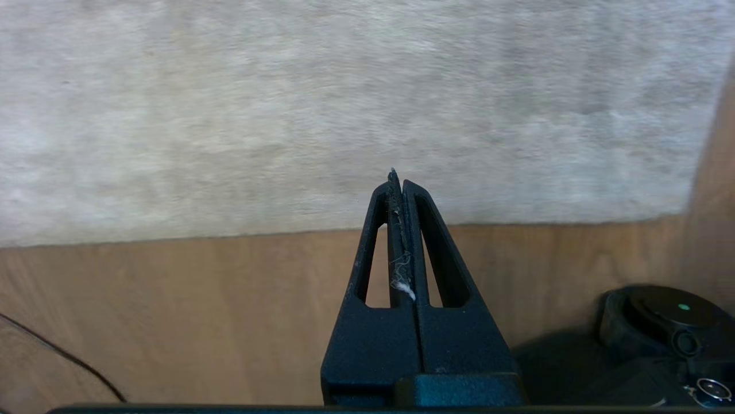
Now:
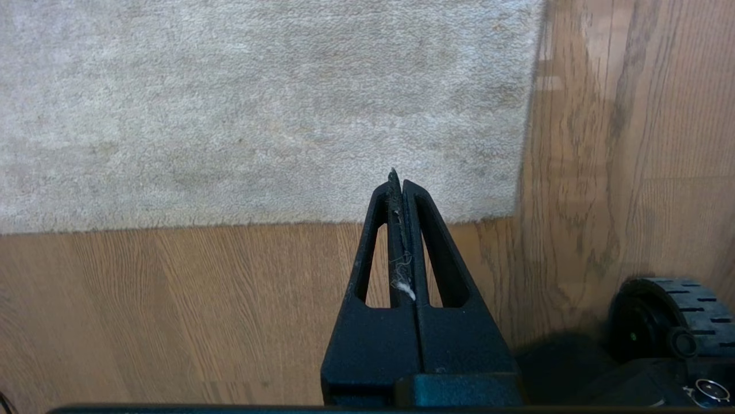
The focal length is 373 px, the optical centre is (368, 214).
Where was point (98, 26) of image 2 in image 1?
[281, 26]
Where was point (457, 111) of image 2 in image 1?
[646, 108]
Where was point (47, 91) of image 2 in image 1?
[218, 94]
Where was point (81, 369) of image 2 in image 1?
[208, 375]
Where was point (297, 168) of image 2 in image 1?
[468, 168]
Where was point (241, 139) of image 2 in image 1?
[414, 139]
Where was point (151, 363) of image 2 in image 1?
[281, 368]
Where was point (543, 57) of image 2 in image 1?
out of view
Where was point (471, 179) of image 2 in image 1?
[652, 176]
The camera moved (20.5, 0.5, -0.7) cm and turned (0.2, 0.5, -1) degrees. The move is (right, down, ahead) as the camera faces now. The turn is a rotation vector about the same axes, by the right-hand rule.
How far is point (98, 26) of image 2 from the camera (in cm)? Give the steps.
Same point in image 1: (281, 26)
Lens distortion: small
Without the rotation = (281, 26) rotated by (-0.2, -0.5, 1) degrees = (281, 26)
Disparity in x = 281 - 98 = 183 px
Pixels from centre = 281 - 368 = -87 px
Depth = (focal length · move right - pixels from centre · move ahead) / disparity = (373 · 20.5 - (-87) · (-0.7)) / 183 = (7646.5 - 60.9) / 183 = 7585.6 / 183 = 41.5 cm
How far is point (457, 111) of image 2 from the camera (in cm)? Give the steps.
Same point in image 1: (646, 108)
Lens distortion: small
Without the rotation = (646, 108) rotated by (-0.2, -0.5, 1) degrees = (642, 115)
Disparity in x = 642 - 457 = 185 px
Pixels from centre = 642 - 368 = 274 px
Depth = (focal length · move right - pixels from centre · move ahead) / disparity = (373 · 20.5 - 274 · (-0.7)) / 185 = (7646.5 - (-191.8)) / 185 = 7838.3 / 185 = 42.4 cm
